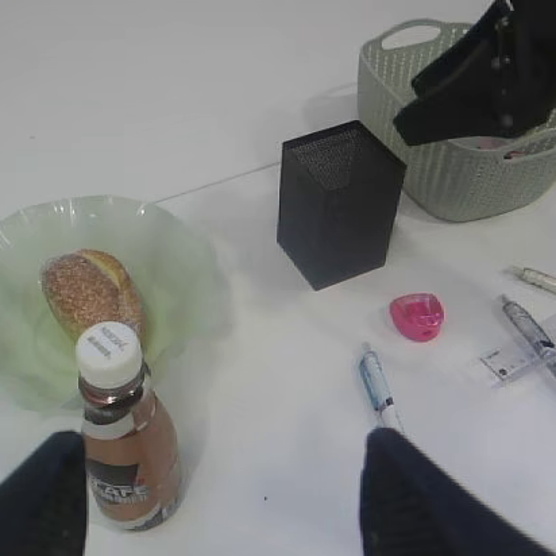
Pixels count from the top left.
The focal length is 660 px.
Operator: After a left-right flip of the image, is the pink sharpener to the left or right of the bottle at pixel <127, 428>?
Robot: Left
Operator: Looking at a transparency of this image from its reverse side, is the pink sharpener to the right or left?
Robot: Left
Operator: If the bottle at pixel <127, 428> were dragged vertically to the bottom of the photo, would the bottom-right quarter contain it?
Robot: No
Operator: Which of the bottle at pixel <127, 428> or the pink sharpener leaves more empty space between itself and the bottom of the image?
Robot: The pink sharpener
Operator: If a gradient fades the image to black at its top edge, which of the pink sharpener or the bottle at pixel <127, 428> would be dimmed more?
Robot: The pink sharpener
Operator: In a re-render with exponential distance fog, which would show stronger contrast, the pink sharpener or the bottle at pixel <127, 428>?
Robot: The bottle
